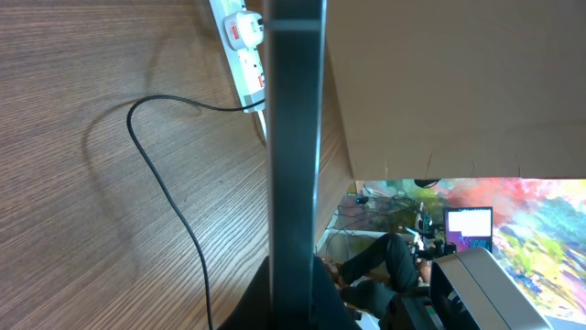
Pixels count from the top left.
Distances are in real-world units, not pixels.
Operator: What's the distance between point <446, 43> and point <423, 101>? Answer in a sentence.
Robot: In the real scene, point <446, 43> and point <423, 101> are separated by 5.6 inches, point to point.
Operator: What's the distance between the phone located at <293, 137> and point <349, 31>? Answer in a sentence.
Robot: In the real scene, the phone located at <293, 137> and point <349, 31> are separated by 31.3 inches, point to point.
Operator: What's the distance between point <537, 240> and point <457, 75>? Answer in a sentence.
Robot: In the real scene, point <537, 240> and point <457, 75> are separated by 88.6 inches, point to point.
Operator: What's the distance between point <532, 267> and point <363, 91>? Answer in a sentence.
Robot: In the real scene, point <532, 267> and point <363, 91> are separated by 96.8 inches, point to point.
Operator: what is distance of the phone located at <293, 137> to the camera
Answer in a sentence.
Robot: The phone located at <293, 137> appears at a camera distance of 2.1 inches.
